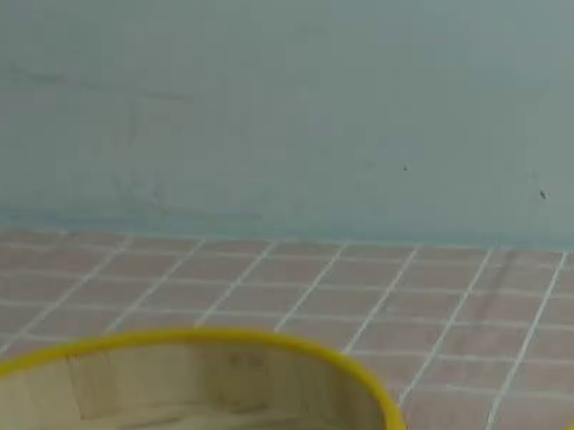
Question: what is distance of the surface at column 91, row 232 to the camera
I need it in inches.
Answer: around 38.5 inches

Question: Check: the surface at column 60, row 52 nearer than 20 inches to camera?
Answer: no

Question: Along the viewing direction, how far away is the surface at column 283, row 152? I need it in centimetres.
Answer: around 89.3 centimetres

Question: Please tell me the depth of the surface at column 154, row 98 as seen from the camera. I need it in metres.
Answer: around 0.915 metres

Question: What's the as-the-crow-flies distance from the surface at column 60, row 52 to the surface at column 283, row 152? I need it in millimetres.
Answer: around 160 millimetres

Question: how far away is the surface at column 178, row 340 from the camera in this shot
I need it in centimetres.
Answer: around 61.2 centimetres

